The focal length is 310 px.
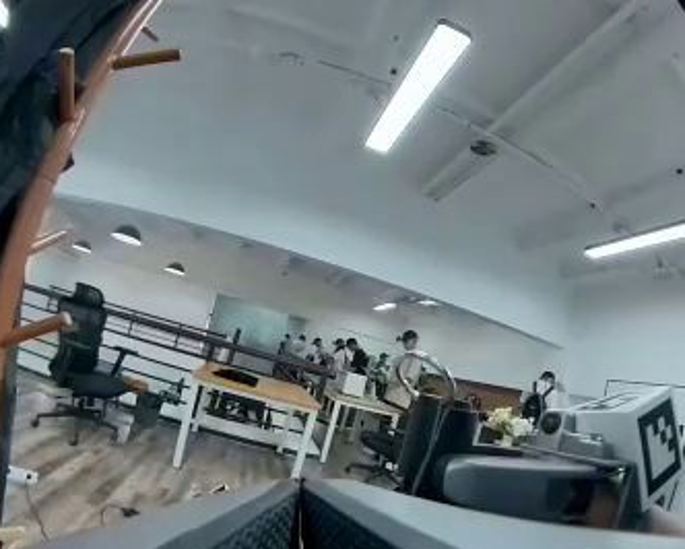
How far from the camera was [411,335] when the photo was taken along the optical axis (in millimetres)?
4165

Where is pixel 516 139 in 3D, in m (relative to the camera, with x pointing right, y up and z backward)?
(1.695, 1.334, -2.854)

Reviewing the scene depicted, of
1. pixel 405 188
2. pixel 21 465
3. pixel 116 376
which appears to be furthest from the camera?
pixel 405 188

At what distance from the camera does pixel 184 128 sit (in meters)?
3.234

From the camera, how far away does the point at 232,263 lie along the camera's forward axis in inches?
165.69

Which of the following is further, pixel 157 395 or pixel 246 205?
pixel 246 205

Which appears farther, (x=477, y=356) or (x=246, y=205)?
(x=477, y=356)

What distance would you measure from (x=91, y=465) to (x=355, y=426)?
292.2 centimetres

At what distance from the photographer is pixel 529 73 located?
2251mm

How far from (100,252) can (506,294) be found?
5794mm

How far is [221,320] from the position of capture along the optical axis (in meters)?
3.999

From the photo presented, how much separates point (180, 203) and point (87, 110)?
3.197m

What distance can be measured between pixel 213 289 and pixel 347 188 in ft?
7.375

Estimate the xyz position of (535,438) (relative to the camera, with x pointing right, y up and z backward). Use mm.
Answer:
(155, -121, -208)

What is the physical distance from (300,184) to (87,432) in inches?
126.46

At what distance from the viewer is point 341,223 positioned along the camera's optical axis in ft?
11.712

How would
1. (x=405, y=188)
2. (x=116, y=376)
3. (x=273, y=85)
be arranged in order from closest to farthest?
(x=116, y=376) < (x=273, y=85) < (x=405, y=188)

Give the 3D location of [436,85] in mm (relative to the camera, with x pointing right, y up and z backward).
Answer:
(596, 1172, -1832)

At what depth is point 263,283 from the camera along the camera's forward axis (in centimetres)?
424.8

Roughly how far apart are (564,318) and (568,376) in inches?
34.06

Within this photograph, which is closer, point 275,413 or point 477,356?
point 275,413

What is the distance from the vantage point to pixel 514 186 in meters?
3.569

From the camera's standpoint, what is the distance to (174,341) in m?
3.468
